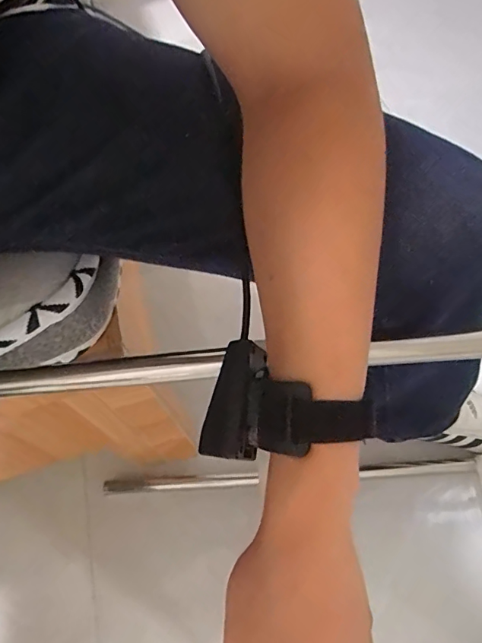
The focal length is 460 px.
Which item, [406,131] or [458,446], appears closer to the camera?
[406,131]

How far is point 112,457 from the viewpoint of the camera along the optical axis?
2.286 feet

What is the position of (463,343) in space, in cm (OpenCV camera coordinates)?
(15.2, 1.5, 30.2)

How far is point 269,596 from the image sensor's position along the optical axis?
215 millimetres

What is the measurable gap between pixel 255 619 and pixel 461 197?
278mm

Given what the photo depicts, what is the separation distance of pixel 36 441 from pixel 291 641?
403mm

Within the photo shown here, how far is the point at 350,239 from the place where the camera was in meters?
0.226

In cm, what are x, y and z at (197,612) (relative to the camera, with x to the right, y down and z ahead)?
(-5.5, 37.7, 60.9)

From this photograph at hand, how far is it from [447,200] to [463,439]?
1.443 ft

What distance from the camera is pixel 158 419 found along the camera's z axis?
53.3 cm

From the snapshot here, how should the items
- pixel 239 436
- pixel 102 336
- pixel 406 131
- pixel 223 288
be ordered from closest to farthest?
pixel 239 436
pixel 406 131
pixel 102 336
pixel 223 288

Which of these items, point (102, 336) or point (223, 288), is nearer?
point (102, 336)

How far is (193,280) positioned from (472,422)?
0.533 metres

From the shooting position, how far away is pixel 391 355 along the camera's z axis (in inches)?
12.08

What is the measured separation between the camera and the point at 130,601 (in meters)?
0.630

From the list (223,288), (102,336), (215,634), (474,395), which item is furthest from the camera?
(223,288)

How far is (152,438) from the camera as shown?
0.578m

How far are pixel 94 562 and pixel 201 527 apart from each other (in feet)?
0.499

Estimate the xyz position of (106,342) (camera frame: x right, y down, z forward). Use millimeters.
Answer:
(-116, 18, 415)

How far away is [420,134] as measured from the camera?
0.297 meters

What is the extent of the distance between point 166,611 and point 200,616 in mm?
46

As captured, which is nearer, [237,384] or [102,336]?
[237,384]

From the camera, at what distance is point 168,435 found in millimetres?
571
